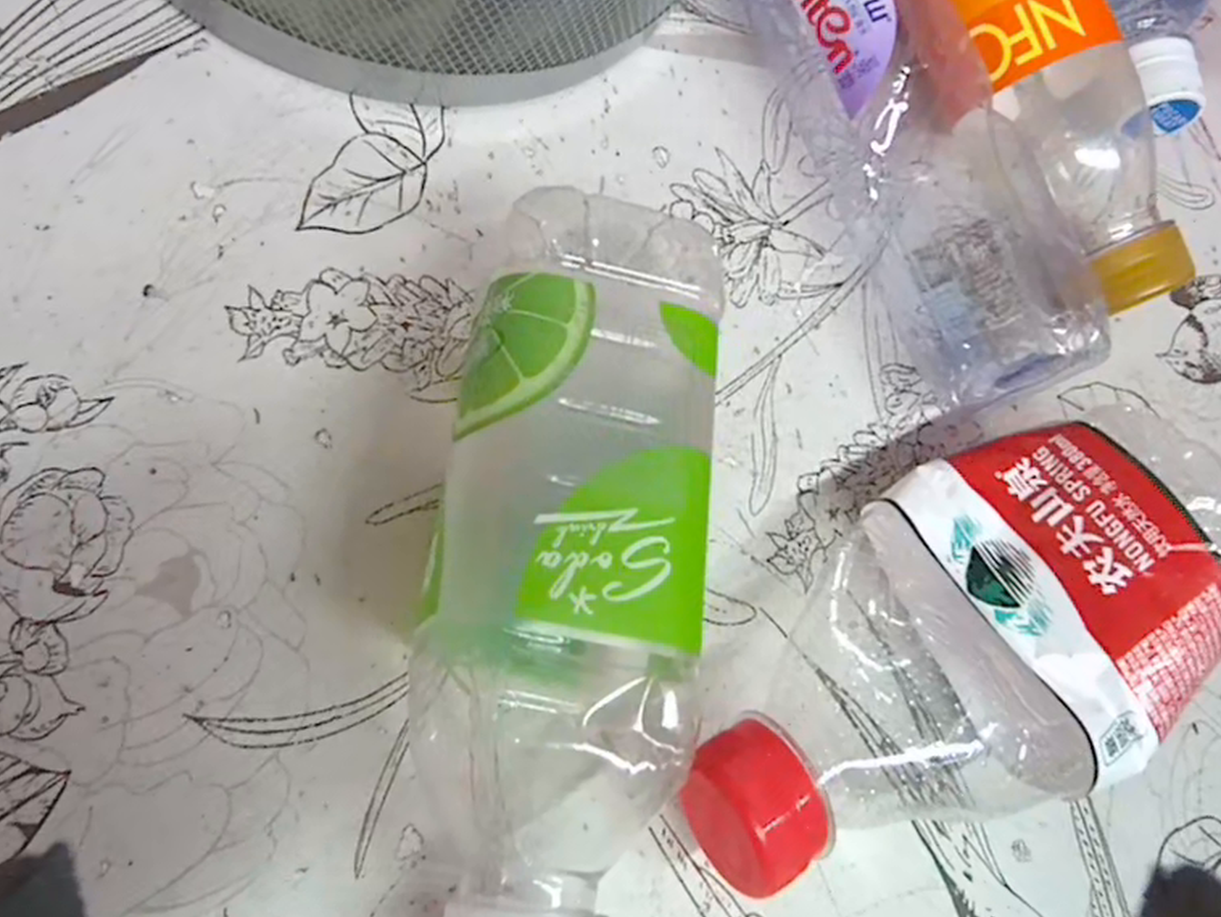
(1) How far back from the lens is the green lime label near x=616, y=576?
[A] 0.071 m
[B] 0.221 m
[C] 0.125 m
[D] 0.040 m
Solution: B
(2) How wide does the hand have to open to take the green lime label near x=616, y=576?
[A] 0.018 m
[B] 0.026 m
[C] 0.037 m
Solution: C
